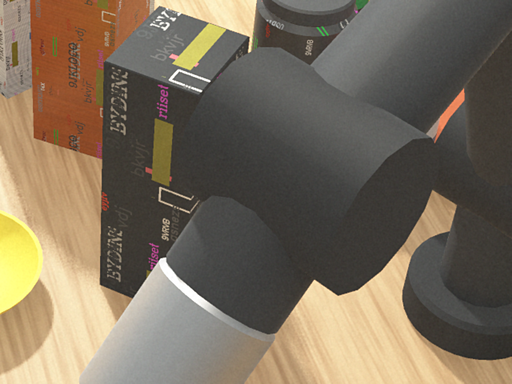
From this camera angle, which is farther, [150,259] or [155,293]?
[150,259]

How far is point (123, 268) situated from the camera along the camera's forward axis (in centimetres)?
90.2

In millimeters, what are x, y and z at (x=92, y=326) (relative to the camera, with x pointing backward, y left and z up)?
(-896, 115, -95)

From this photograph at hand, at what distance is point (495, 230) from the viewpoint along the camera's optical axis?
85.0cm

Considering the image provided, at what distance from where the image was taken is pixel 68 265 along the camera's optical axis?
938mm

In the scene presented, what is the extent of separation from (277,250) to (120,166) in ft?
1.022

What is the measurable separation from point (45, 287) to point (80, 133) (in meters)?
0.153

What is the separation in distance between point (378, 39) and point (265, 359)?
1.205ft

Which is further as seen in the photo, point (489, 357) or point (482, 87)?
point (489, 357)

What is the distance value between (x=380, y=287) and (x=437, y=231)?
8.3 centimetres

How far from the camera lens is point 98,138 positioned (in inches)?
39.96

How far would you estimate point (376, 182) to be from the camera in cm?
52.7

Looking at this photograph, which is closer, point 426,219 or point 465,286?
point 465,286

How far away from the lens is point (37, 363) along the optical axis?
86.6 centimetres

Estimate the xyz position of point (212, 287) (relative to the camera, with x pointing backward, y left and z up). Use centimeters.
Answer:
(-55.2, 1.9, -4.1)

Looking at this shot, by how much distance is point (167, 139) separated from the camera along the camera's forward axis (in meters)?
0.808

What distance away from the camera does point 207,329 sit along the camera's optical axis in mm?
552
